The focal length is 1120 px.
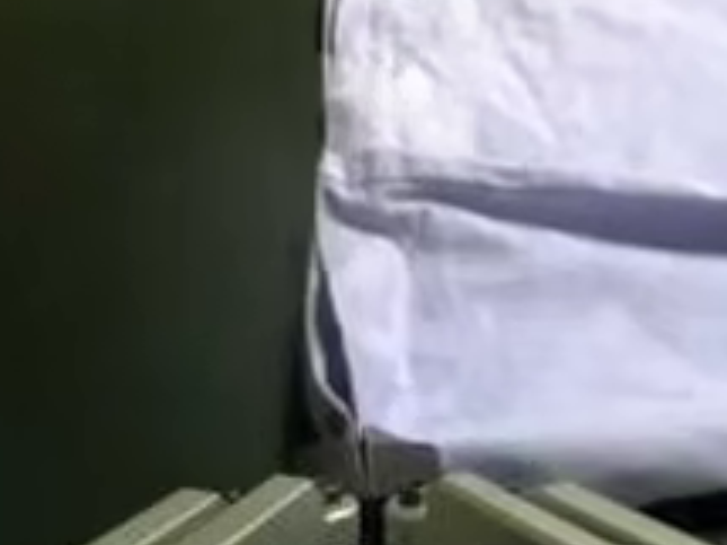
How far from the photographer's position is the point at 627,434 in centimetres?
25.5

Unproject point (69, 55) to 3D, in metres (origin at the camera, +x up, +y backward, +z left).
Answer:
(0.078, -0.391, 0.106)

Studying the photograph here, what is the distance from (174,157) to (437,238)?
9.8 cm

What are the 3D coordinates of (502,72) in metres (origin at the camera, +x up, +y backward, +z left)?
(0.062, -0.341, -0.042)

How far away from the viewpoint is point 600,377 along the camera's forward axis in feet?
0.881

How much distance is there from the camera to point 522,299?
280 mm

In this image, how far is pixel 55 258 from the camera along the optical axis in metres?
0.306

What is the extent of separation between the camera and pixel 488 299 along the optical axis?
0.280 metres

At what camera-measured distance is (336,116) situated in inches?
12.94

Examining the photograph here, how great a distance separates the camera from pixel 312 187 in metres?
0.320

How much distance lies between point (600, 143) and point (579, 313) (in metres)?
0.058

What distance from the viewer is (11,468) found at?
0.248 meters

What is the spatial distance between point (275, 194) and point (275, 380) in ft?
0.241

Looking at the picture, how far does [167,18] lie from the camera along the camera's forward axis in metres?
0.407

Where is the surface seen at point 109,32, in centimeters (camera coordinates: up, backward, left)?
(8.9, -40.4, 9.5)
